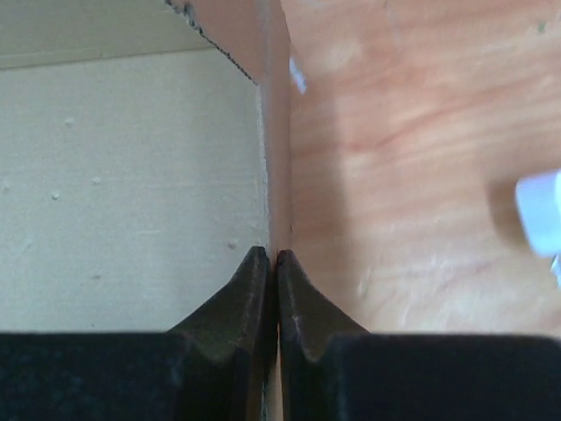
(1) Taking depth into account, what's the distance between the spot at (323, 37) and the spot at (370, 404)?
Solution: 19.6 cm
(2) From where this photo was taken, how far away is the spot at (501, 39)?
Solution: Approximately 18.6 cm.
(3) Please determine how far apart the spot at (323, 389) and the spot at (81, 3) are.
Solution: I get 18.0 cm.
(4) distance from camera to the spot at (323, 389)?
Solution: That's 3.9 cm.
(5) Does the spot at (0, 34) sit beyond the 8 cm mark from the camera?
Solution: yes
